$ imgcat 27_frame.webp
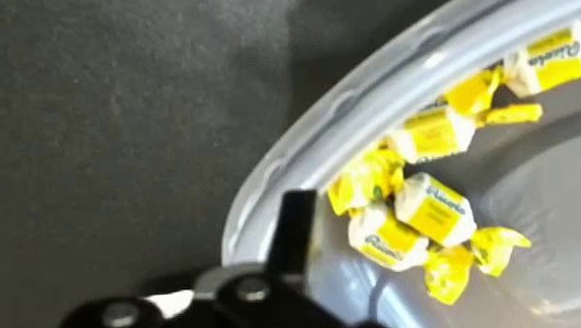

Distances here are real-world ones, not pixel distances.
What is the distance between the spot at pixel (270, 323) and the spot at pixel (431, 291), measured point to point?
Just about 136 millimetres.
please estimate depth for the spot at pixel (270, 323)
It's about 109 millimetres away.
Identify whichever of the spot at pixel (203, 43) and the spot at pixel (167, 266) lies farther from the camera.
It's the spot at pixel (167, 266).
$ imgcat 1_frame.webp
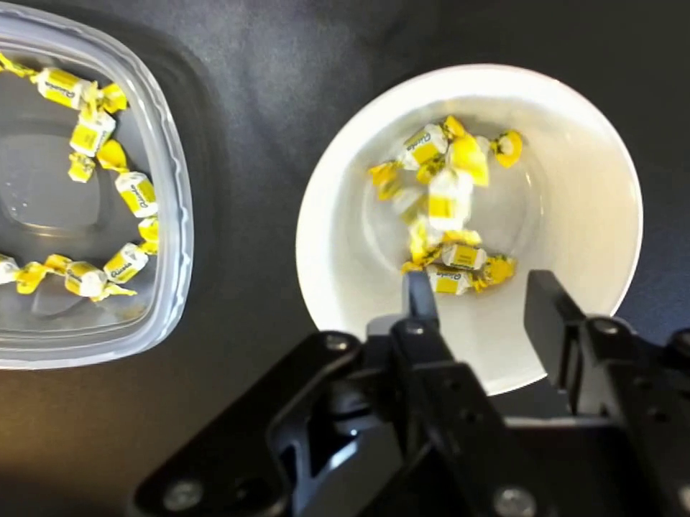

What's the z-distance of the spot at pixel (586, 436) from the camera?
90 millimetres, roughly.
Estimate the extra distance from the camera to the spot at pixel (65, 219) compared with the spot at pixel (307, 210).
The gap is 80 millimetres.
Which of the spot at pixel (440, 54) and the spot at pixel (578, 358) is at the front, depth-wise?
The nearer one is the spot at pixel (578, 358).
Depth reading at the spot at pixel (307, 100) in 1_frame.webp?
293 millimetres or so.
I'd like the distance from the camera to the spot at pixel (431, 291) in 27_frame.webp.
About 235 millimetres from the camera.
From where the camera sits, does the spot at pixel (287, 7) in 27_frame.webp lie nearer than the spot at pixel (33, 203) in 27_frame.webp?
yep
